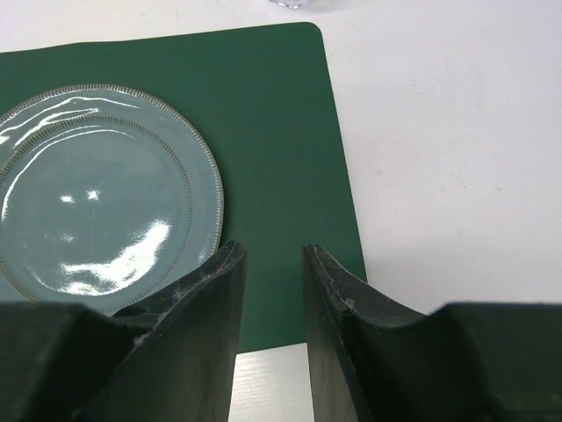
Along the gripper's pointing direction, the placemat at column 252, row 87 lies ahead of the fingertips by 8.5 inches.
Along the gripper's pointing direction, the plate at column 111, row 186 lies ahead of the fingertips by 4.9 inches.
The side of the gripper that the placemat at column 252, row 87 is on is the left.
